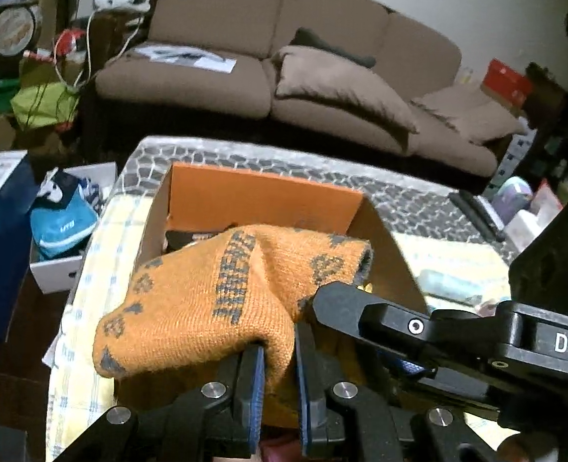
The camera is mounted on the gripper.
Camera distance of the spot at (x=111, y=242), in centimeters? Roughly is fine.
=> 31
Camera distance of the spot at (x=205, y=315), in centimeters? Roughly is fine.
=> 10
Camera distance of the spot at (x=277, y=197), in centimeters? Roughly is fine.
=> 35
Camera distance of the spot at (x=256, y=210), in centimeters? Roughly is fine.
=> 36
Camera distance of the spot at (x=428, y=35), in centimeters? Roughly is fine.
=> 141
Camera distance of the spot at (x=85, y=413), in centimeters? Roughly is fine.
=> 18
